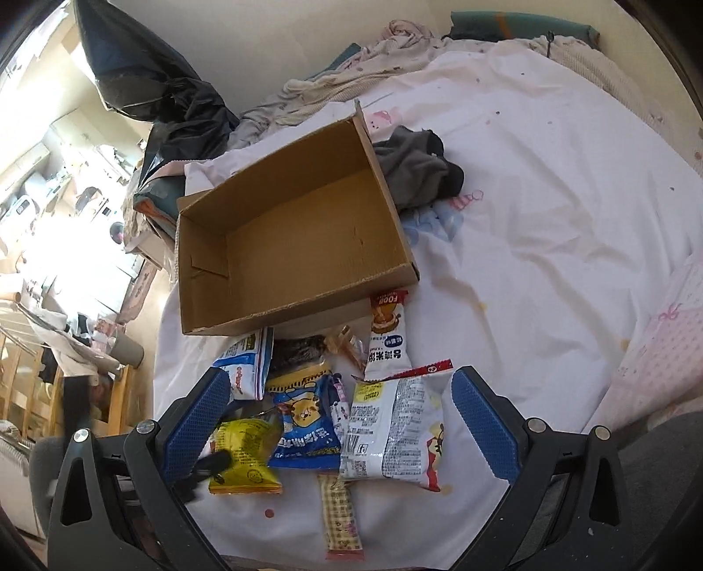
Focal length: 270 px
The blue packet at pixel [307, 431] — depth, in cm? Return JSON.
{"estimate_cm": 21.7}
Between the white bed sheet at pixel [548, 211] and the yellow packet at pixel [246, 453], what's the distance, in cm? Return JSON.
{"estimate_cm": 41.9}
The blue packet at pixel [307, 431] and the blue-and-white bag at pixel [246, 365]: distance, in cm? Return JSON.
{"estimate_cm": 9.5}
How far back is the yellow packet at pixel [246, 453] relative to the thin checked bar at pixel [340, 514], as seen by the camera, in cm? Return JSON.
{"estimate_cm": 3.8}
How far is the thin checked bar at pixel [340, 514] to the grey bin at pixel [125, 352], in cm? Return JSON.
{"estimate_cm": 177.5}
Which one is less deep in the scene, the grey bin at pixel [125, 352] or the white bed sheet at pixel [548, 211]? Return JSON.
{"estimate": "white bed sheet"}
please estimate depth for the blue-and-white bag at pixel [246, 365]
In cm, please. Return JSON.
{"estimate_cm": 26.1}
